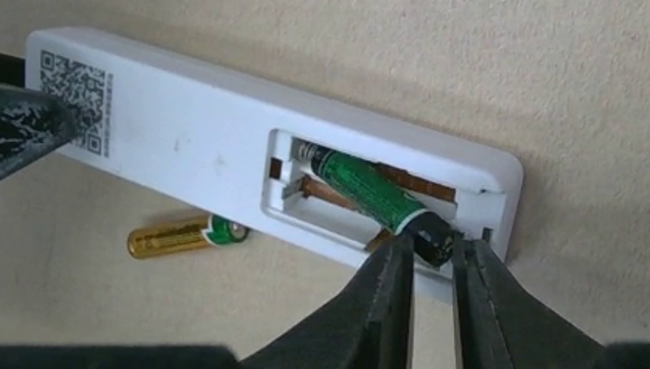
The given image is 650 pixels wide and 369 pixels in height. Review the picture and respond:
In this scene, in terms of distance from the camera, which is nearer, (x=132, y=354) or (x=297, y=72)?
(x=132, y=354)

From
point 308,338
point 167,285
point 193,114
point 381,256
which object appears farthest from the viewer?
point 167,285

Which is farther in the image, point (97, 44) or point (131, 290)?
point (131, 290)

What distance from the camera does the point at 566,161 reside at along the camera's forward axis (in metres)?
0.156

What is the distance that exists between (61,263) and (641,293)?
0.661 ft

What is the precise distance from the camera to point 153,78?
18.9 cm

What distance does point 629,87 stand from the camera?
143 mm

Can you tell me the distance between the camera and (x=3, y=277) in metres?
0.285

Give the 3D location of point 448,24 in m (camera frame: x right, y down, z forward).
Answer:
(0.031, -0.040, 0.163)

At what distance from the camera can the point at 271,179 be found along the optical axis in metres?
0.178

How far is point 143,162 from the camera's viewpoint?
0.651ft

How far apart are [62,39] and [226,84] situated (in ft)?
0.178

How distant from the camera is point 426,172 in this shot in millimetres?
155

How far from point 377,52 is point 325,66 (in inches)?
0.65

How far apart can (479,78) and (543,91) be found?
1.6 centimetres

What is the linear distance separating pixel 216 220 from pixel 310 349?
0.415 ft

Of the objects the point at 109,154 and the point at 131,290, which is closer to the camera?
the point at 109,154

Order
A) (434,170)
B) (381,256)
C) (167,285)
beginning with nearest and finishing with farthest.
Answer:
(381,256)
(434,170)
(167,285)

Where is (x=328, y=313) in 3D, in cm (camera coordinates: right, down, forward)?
(0.1, 1.9, 10.1)

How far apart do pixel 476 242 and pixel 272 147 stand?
6.1 centimetres

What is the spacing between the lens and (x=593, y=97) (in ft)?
0.487

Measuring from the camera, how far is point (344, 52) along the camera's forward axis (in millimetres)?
180

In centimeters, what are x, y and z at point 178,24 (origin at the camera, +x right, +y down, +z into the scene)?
(-4.3, -4.8, 20.7)
